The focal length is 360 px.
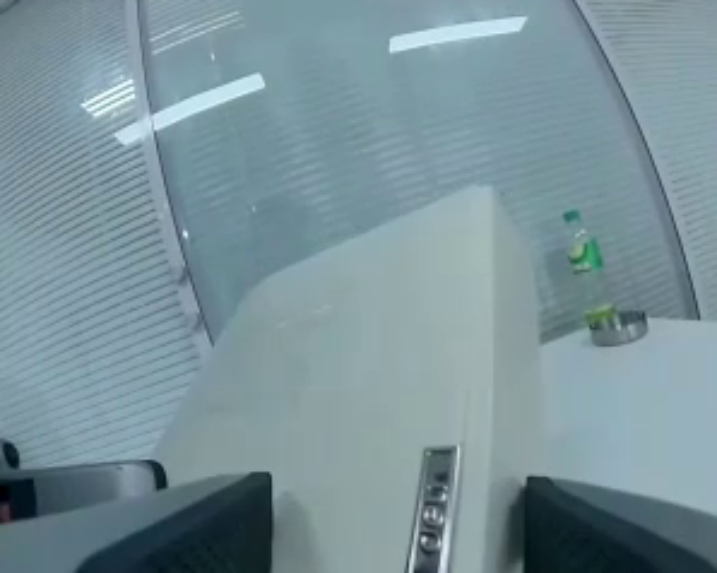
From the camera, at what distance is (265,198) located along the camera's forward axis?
71.1 centimetres

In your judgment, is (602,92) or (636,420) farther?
(602,92)

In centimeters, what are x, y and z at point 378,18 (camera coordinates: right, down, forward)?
(3.3, -61.1, 72.8)

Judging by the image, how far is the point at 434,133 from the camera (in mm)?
711

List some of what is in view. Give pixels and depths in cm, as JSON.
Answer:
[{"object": "bottle", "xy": [585, 273], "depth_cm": 61.2}]

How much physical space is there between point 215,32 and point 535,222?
837 millimetres

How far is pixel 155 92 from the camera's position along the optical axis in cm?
73.1

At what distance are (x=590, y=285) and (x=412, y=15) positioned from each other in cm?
71.1

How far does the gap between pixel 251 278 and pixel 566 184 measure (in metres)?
0.69

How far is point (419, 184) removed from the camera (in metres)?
0.71

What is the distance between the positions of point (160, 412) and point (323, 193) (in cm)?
55.2

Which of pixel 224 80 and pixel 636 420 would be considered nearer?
pixel 636 420

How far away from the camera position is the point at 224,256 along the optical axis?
2.317 feet

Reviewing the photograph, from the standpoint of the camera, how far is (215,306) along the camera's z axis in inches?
27.54

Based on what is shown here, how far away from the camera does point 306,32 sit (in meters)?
0.73

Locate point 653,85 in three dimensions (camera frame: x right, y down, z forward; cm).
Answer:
(73.9, -53.6, 69.5)

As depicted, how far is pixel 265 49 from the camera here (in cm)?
73.0
